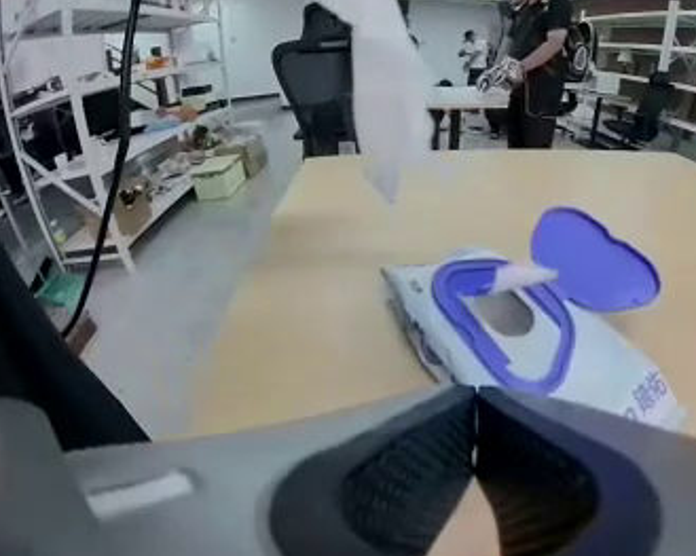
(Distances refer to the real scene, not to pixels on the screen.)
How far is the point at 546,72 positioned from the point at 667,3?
4092 mm

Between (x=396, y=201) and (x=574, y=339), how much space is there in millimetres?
347

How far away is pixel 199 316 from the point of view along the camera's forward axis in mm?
1670

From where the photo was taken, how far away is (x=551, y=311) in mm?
196

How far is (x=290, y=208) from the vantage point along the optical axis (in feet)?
1.64

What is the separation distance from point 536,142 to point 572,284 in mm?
1988

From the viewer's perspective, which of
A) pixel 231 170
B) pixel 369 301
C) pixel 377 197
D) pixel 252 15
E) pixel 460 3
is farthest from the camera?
pixel 252 15

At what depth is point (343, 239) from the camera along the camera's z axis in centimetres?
40.9

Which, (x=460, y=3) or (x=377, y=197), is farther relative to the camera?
(x=460, y=3)

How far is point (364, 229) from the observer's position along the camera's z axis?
0.42 meters

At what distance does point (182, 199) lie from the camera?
290.6cm

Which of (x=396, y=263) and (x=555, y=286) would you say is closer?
(x=555, y=286)

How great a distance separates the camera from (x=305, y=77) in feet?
3.73

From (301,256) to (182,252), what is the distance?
206.5 centimetres

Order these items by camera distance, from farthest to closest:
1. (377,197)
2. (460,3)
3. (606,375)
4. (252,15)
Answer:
(252,15) → (460,3) → (377,197) → (606,375)

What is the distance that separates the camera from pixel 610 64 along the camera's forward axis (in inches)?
121.65

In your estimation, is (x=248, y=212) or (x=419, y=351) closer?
(x=419, y=351)

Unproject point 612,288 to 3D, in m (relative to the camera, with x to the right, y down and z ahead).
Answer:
(0.202, 0.016, 0.192)

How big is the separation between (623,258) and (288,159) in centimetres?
359.5

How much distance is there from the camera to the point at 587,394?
0.509 ft

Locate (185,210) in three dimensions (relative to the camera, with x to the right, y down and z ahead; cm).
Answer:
(-137.7, -51.2, 271.6)

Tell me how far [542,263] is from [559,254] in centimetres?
1.8

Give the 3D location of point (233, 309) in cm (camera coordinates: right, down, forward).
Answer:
(-11.4, 3.2, 33.7)
